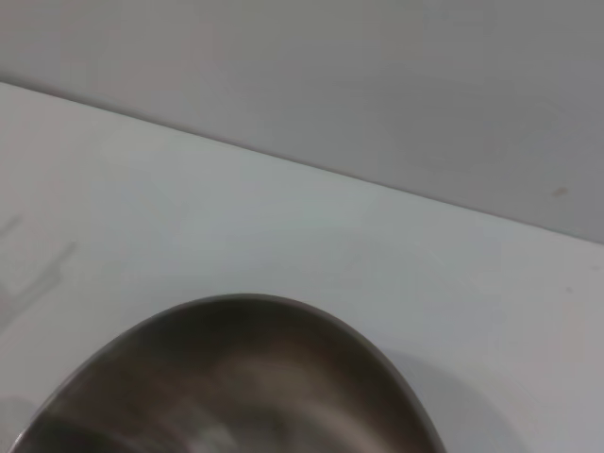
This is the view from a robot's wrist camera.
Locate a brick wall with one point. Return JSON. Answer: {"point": null}
